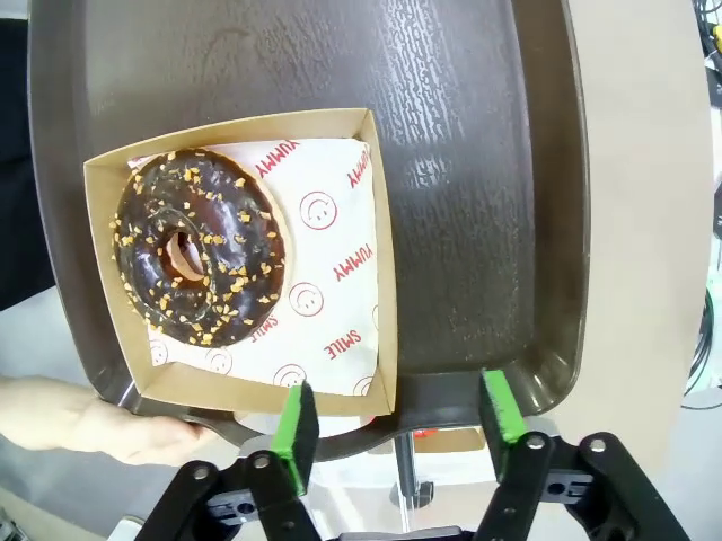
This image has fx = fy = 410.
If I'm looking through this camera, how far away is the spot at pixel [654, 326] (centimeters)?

40.3 cm

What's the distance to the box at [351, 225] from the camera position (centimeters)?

17.2 cm

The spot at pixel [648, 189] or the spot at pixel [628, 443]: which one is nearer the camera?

The spot at pixel [648, 189]

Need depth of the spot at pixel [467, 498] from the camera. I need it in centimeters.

51.6 cm

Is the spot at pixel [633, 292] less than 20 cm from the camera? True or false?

False

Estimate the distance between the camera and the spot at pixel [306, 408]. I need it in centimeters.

13.6 cm

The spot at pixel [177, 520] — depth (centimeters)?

8.2 cm

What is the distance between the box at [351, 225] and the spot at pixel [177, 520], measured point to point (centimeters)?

12.9 cm

